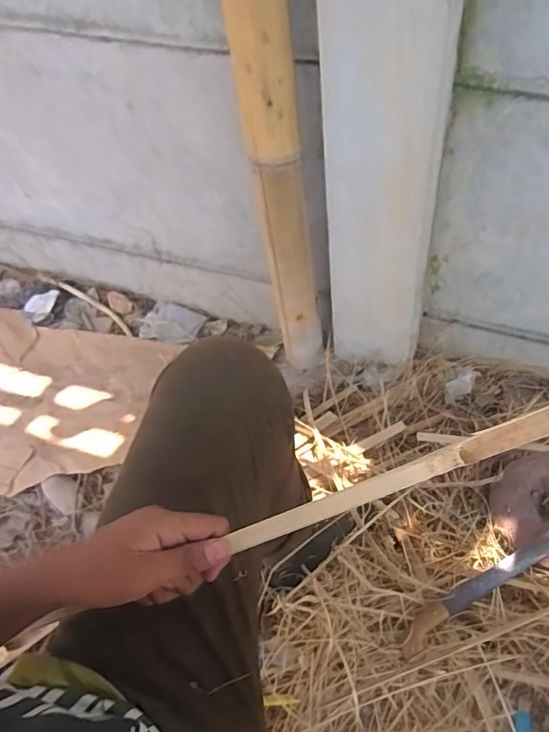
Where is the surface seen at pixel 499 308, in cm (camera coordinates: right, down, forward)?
(45.4, -9.1, 95.6)

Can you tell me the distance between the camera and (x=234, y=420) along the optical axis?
0.476m

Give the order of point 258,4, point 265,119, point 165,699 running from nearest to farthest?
point 165,699 < point 258,4 < point 265,119

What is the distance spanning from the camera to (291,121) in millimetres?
841

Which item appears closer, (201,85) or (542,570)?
(542,570)

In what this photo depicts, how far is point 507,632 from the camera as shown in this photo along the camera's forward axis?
0.601 meters

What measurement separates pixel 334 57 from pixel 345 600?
77.2 cm

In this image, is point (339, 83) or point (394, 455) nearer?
point (339, 83)

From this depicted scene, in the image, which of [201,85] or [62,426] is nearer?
[201,85]

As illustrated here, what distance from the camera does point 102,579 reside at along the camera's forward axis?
341 millimetres

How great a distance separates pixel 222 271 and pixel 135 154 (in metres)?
0.264

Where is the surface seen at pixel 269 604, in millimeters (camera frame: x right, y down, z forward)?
(-3, 410, 759)

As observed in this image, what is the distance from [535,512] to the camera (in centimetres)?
72.1

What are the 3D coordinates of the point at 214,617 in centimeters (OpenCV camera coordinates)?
(-5.0, 23.1, 41.0)

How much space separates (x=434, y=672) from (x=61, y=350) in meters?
1.113

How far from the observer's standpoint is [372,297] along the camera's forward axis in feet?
3.231

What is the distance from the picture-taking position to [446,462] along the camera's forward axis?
310 millimetres

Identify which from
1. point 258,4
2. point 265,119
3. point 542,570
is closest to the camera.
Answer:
point 542,570

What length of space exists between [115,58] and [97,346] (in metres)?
0.566

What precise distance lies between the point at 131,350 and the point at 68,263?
333 millimetres

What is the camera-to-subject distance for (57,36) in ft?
3.458

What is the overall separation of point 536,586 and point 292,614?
383mm

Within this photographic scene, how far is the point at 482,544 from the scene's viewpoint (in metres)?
0.708
